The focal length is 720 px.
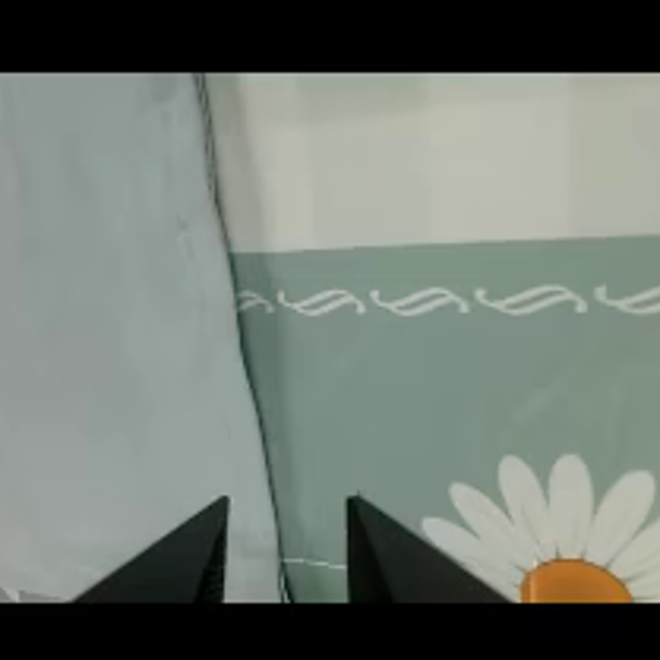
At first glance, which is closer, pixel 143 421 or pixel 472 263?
pixel 472 263

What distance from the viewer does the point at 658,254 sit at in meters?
0.211

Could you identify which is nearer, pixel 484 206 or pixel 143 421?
pixel 484 206

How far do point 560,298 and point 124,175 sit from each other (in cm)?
15.5

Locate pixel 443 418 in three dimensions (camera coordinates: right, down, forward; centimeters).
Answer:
(3.9, 3.1, 25.3)

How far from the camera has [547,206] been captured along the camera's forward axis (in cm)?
21.6

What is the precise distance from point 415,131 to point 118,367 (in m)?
0.157

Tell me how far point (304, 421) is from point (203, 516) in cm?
10.4

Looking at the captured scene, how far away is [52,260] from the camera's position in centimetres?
28.9

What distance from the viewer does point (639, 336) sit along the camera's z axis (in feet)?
0.725

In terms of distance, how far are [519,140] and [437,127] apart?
2.3 cm

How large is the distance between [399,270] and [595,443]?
0.277 ft

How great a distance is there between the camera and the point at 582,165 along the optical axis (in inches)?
8.22

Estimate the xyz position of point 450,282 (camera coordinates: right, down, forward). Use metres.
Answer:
(0.038, -0.015, 0.234)

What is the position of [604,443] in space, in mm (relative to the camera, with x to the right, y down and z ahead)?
(88, 37, 237)

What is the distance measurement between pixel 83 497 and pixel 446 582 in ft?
0.815

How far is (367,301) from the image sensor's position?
24.7 centimetres

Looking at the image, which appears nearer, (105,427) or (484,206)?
(484,206)

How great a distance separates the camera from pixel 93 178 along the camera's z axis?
0.267 m

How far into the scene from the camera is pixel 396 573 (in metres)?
0.145

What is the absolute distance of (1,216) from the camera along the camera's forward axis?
28.9cm
